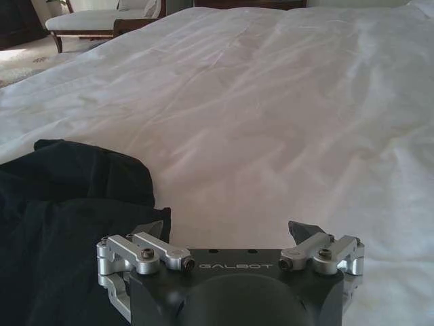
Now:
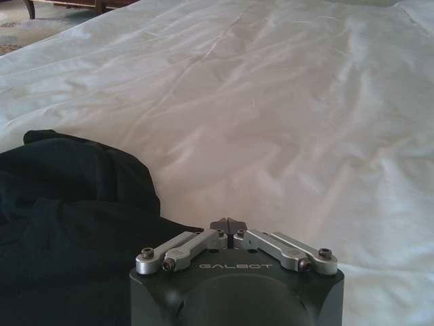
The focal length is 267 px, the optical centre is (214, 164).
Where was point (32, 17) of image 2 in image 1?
[60, 51]
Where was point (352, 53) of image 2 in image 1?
[362, 51]
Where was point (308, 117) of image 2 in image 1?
[314, 113]
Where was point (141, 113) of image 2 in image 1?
[146, 120]
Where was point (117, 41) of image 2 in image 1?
[129, 59]
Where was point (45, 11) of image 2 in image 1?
[71, 45]
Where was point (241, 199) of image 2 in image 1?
[242, 195]
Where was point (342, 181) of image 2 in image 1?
[351, 173]
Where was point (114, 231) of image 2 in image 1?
[110, 226]
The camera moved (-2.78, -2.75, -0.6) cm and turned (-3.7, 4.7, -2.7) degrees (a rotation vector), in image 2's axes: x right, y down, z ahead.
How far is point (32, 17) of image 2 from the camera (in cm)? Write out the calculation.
In image 1: (60, 51)
Lens distortion: small
Without the rotation = (60, 51) rotated by (3.7, -4.7, 2.7) degrees = (30, 15)
Shift in x = 30 − 32 = -2 px, too small to triangulate
Depth by eye ≈ 314.9 cm
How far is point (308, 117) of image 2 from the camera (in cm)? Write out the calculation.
In image 1: (314, 113)
Lens distortion: small
Without the rotation = (314, 113) rotated by (3.7, -4.7, 2.7) degrees = (294, 101)
Shift in y = 101 − 117 = -16 px
Pixels from centre = 101 − 164 = -63 px
Depth = (focal length × move down − pixels from centre × move ahead) / shift = (267 × (-2.75) − (-63) × (-0.6)) / (-16) = (-734.25 − 37.8) / (-16) = -772.05 / (-16) = 48.3 cm
